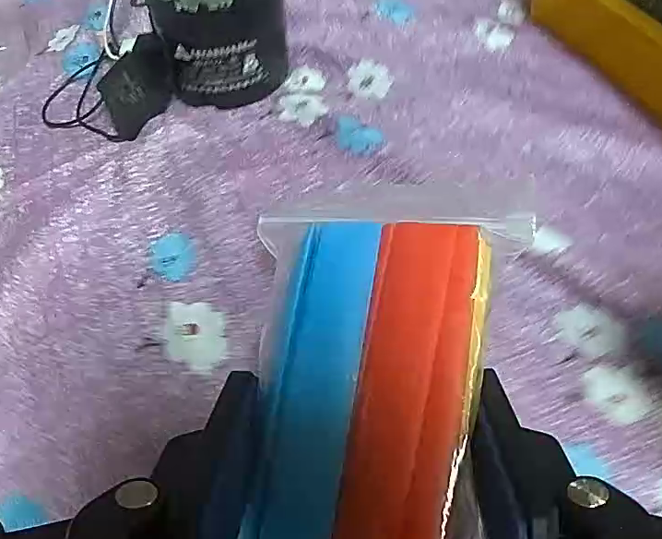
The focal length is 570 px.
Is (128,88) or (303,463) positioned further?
(128,88)

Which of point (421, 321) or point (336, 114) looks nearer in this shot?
point (421, 321)

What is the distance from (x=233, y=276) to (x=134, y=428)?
0.059 m

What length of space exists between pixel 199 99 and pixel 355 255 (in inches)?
5.81

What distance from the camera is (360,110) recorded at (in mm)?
228

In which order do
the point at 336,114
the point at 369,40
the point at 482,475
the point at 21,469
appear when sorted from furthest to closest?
the point at 369,40 → the point at 336,114 → the point at 21,469 → the point at 482,475

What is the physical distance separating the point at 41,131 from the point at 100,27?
8.5cm

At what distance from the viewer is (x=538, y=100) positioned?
0.747 feet

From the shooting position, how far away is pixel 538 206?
0.637 ft

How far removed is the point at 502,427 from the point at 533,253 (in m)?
0.101

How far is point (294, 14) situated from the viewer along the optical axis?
275 mm

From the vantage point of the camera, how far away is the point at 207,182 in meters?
0.206

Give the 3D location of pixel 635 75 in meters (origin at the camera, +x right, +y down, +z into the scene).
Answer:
(0.136, -0.086, 0.218)

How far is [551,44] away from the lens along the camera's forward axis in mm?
255

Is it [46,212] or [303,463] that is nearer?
[303,463]

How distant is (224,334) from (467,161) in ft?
0.360

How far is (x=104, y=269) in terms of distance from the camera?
0.187m

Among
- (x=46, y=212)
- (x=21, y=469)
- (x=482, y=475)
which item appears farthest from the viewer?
(x=46, y=212)

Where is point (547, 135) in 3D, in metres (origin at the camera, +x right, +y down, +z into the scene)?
(0.088, -0.054, 0.215)

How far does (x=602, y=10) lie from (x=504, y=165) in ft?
0.316

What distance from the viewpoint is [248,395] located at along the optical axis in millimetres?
109

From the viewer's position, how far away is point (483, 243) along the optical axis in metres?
0.113

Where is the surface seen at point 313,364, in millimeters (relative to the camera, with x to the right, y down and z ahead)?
(-4, 18, 110)
